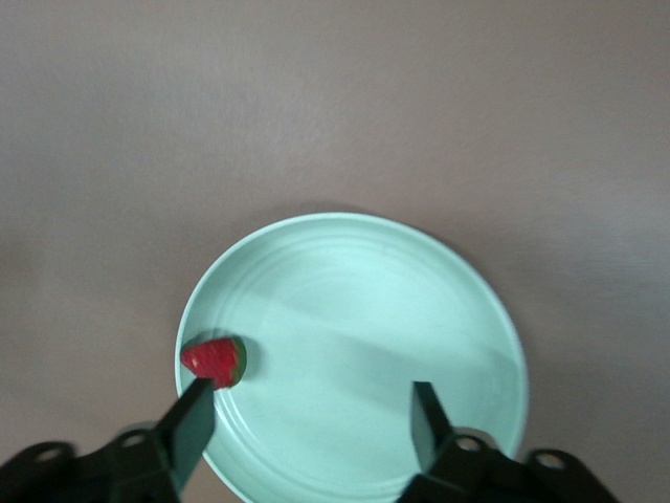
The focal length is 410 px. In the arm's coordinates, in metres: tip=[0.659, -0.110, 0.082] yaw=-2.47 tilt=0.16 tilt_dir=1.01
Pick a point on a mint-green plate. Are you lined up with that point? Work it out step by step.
Mint-green plate: pixel (350, 306)
Going straight down, the gripper lands at: (342, 339)
Offset right in the picture ≈ 0.005 m
Offset up in the picture ≈ 0.021 m
Picture right, in the arm's axes = (cos(yaw), sin(yaw)) = (cos(-2.47), sin(-2.47)) = (-0.783, -0.622)
Picture up, in the arm's axes = (-sin(yaw), cos(yaw)) = (0.622, -0.783)
Move = offset right × picture right + offset up × picture up = 0.005 × (-0.783, -0.622) + 0.021 × (0.622, -0.783) = (0.009, -0.020) m
New position = tip + move = (0.659, -0.110) + (0.009, -0.020) = (0.668, -0.130) m
Length of the move = √(0.009² + (-0.020)²) = 0.022 m
Lined up (within 0.02 m)? 0.022 ≥ 0.02, so no
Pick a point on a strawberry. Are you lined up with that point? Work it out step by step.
Strawberry: pixel (217, 358)
Going straight down, the gripper lands at: (342, 339)
Offset right in the picture ≈ -0.072 m
Offset up in the picture ≈ -0.008 m
Picture right, in the arm's axes = (cos(yaw), sin(yaw)) = (cos(-2.47), sin(-2.47)) = (-0.783, -0.622)
Picture up, in the arm's axes = (-sin(yaw), cos(yaw)) = (0.622, -0.783)
Move = offset right × picture right + offset up × picture up = -0.072 × (-0.783, -0.622) + (-0.008) × (0.622, -0.783) = (0.051, 0.051) m
New position = tip + move = (0.659, -0.110) + (0.051, 0.051) = (0.710, -0.059) m
Length of the move = √(0.051² + 0.051²) = 0.072 m
Lined up (within 0.02 m)? 0.072 ≥ 0.02, so no
